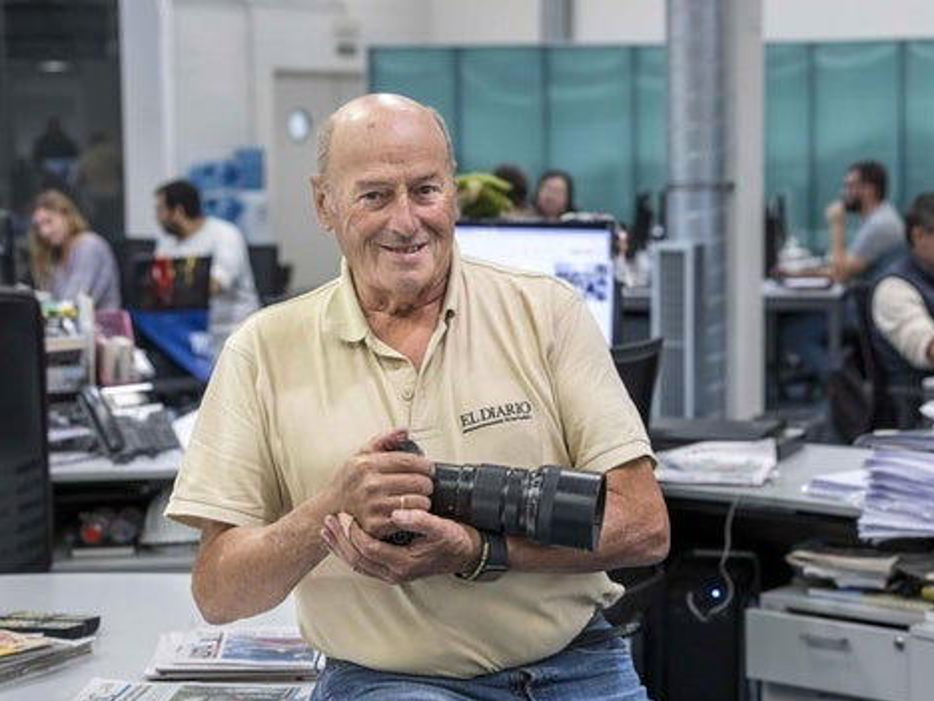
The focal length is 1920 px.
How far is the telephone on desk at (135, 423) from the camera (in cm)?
466.4
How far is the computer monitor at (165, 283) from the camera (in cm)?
802.3
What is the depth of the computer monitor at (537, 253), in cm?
460.5
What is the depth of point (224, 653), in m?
2.559
